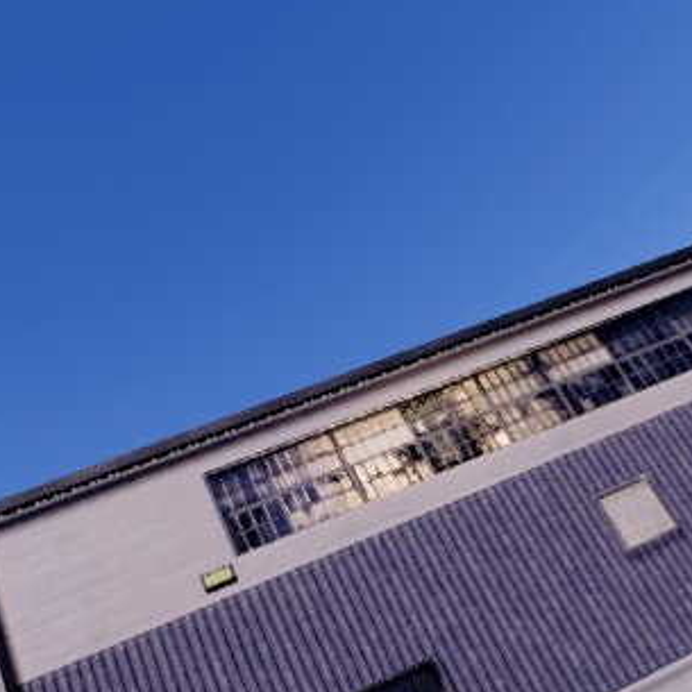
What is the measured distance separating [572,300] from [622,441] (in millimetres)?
2804

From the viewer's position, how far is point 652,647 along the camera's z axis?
9.84 metres

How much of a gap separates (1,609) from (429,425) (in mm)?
7068

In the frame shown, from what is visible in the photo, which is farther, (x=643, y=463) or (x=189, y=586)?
(x=643, y=463)

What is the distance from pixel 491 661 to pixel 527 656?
53 centimetres

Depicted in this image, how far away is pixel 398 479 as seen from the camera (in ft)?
37.3

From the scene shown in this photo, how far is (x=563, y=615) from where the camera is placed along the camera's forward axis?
396 inches

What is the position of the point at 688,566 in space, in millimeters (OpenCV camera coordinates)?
(5207, 3397, 10584)

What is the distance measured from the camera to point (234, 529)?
10.8 m

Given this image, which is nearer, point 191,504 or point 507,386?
point 191,504

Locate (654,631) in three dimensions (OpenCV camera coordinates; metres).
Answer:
(4.50, 4.21, 9.98)

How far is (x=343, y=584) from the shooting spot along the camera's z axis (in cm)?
1021

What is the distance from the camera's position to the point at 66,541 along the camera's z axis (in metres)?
10.4

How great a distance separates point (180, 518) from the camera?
10701mm

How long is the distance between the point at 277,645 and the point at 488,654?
301cm

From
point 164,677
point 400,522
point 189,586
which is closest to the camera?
point 164,677

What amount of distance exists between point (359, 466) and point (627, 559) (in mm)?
4356

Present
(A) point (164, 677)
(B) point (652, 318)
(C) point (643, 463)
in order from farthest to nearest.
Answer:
(B) point (652, 318) → (C) point (643, 463) → (A) point (164, 677)

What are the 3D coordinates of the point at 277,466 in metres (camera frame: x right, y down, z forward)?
(-1.10, 2.00, 11.43)

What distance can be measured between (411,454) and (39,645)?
20.4 ft

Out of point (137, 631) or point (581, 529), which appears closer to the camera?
point (137, 631)

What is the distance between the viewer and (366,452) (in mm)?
11635

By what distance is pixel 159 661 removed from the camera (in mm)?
9469
